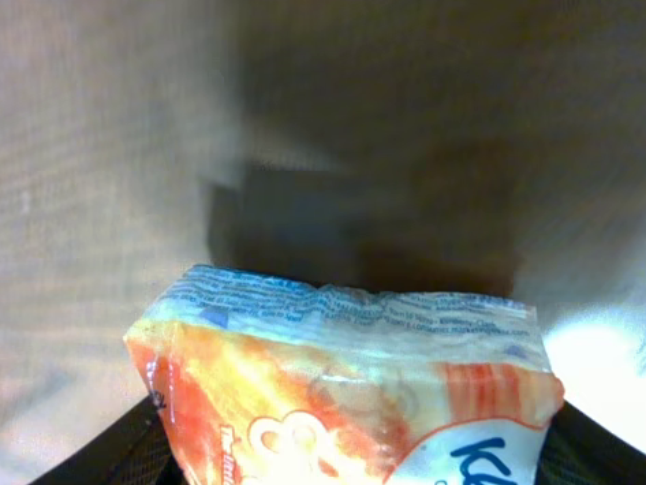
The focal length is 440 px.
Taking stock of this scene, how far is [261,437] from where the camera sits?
0.068m

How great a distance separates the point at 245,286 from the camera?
0.276ft

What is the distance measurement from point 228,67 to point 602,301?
8.0 centimetres

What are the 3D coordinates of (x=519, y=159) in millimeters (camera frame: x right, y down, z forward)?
(32, -14, 72)

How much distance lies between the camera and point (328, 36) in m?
0.070

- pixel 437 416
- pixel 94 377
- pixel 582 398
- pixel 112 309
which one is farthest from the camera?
pixel 94 377

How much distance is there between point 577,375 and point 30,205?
133 mm

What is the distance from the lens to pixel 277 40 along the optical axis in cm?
7.3

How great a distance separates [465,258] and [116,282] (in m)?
0.088

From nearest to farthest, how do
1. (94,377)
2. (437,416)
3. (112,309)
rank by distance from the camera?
(437,416)
(112,309)
(94,377)

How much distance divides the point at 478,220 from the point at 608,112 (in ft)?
0.085

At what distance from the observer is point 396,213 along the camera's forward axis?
0.083m

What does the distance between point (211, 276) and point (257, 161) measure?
0.024 meters

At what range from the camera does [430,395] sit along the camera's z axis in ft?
0.203

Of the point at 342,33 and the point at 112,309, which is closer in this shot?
the point at 342,33

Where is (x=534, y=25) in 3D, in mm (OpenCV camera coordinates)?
(30, -31, 62)

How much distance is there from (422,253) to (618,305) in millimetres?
37

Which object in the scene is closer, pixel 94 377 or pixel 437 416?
pixel 437 416

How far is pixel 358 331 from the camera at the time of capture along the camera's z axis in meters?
0.071

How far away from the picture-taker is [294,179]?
86 mm

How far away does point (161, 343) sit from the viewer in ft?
0.237

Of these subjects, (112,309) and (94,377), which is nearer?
(112,309)

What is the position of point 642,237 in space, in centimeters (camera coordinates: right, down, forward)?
(5.4, -0.1, 7.2)
